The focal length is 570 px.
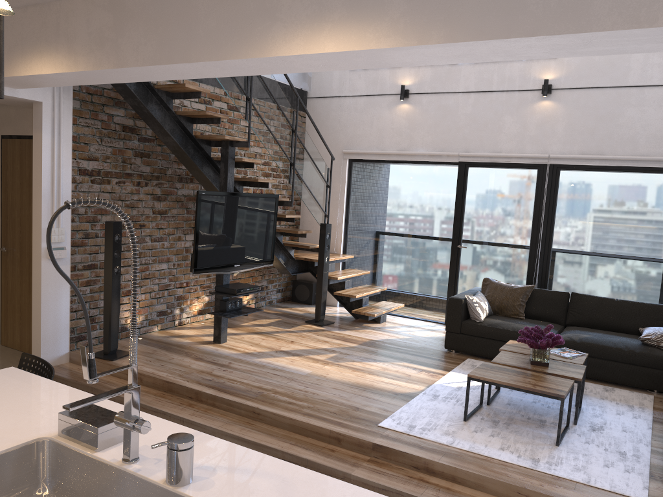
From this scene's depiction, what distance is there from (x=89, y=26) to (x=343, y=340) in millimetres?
3894

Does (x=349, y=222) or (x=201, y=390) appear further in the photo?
(x=349, y=222)

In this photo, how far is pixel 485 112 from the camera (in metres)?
6.80

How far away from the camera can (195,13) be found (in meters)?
3.07

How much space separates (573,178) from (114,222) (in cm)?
486

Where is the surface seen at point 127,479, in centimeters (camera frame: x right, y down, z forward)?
(-61, 67, 173)

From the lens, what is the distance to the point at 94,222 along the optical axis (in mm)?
5245

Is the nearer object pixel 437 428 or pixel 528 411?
pixel 437 428

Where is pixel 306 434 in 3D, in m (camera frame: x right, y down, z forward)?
(-0.17, 1.21, 3.93)

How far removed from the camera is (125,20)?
3340mm

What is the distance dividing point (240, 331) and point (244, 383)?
5.62 feet

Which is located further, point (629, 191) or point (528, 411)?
point (629, 191)

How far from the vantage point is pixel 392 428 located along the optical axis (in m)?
3.91

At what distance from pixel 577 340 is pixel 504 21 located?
3.87 metres

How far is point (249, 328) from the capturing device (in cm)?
644

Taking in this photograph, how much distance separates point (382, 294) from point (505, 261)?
5.51ft

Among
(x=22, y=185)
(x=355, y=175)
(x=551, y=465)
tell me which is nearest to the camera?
(x=551, y=465)

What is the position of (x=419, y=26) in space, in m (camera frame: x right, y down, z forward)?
(0.38, -0.99, 2.45)

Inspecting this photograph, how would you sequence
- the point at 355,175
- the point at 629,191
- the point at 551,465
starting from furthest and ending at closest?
1. the point at 355,175
2. the point at 629,191
3. the point at 551,465

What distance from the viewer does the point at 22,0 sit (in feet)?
12.0

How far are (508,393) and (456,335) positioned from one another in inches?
46.2

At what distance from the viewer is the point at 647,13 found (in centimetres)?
203

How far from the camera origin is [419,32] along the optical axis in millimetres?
2455
